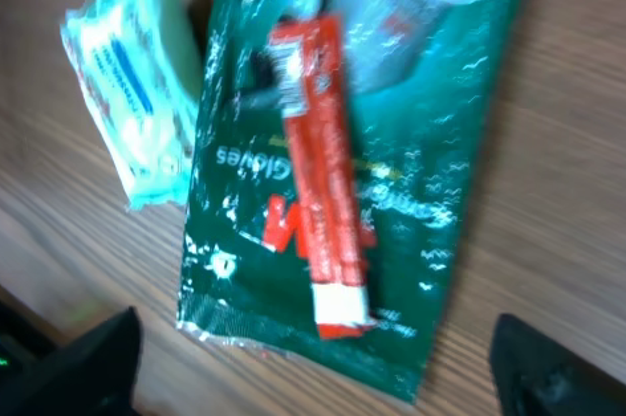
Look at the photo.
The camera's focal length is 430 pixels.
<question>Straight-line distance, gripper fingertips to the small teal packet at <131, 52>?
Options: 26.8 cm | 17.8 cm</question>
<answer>17.8 cm</answer>
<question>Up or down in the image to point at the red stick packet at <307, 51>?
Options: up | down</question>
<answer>up</answer>
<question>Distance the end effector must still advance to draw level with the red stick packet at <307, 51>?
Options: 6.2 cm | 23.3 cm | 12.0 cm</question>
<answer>12.0 cm</answer>
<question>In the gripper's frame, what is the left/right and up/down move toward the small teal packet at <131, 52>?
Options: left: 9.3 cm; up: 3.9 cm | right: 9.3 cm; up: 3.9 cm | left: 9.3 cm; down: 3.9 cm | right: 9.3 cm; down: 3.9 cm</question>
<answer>left: 9.3 cm; up: 3.9 cm</answer>
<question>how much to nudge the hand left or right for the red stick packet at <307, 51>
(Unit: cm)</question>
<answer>Left: 0.4 cm</answer>
